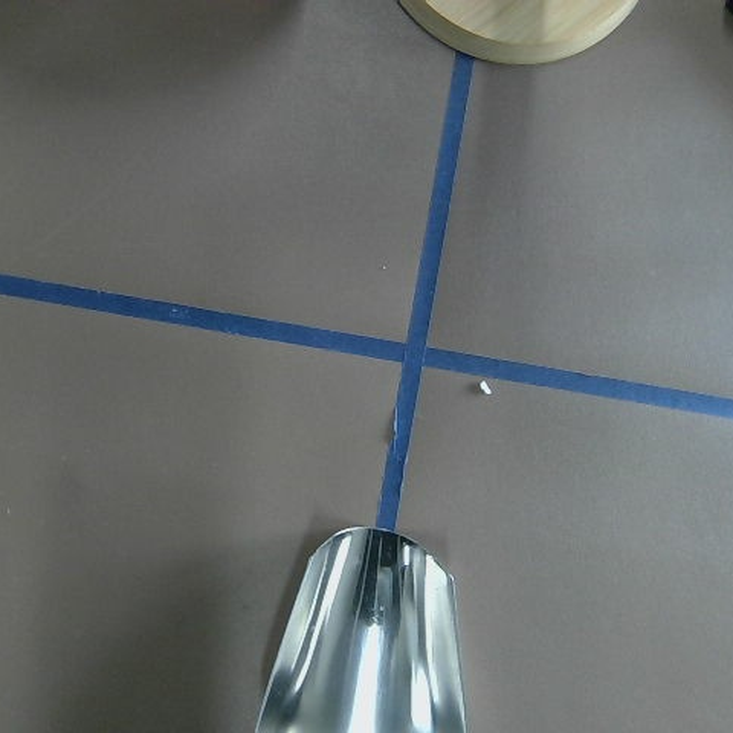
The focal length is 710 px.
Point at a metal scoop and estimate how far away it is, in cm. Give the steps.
Pixel: (367, 663)
Edge pixels: (286, 630), (455, 630)
Apparent span = 455 − 286 = 169 px
Real span ≈ 8.2 cm
Distance from the camera = focal length × real span / apparent span = 710 × 8.2 / 169 = 34.4 cm
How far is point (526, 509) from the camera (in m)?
0.36
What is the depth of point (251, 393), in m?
0.35
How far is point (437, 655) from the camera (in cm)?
33.5
